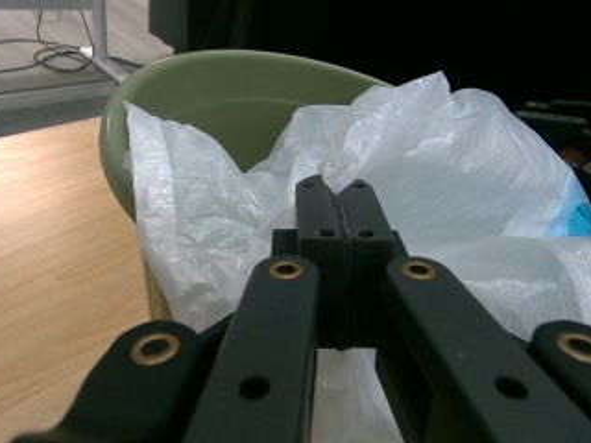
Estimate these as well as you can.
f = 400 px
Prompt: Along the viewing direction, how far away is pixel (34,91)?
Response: 1.625 meters

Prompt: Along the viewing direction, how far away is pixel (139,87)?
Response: 0.193 meters

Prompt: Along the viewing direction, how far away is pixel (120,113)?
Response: 0.170 meters

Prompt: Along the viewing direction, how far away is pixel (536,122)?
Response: 0.294 meters

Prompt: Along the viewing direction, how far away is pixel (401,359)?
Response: 0.074 meters

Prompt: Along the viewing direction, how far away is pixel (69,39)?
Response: 1.961 meters

